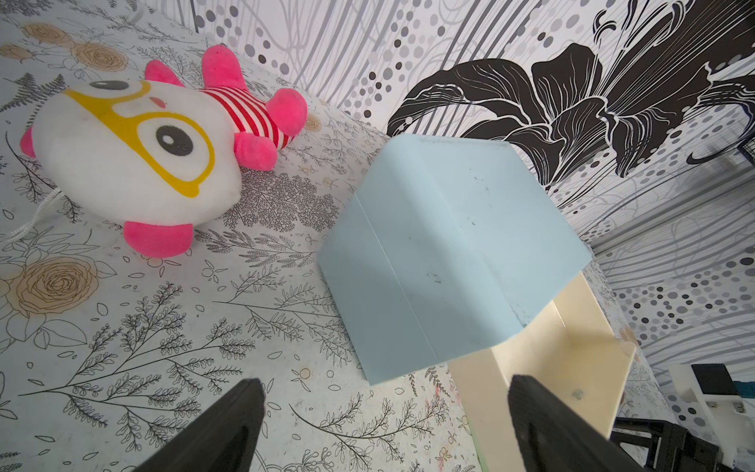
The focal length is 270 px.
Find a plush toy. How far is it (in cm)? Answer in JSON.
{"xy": [142, 148], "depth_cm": 17.6}
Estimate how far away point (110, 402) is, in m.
0.17
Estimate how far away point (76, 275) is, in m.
0.19
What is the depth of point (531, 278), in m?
0.16
